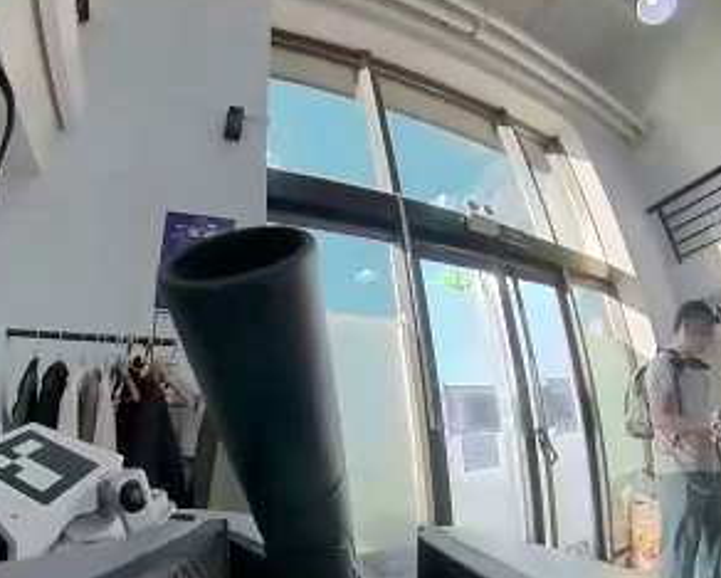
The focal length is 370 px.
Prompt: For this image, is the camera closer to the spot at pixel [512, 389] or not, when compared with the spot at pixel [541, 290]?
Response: yes

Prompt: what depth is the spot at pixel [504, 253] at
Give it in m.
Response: Looks like 2.94m.

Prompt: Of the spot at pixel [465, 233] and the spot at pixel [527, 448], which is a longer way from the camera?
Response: The spot at pixel [465, 233] sits farther back.

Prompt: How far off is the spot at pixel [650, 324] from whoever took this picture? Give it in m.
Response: 3.23m.

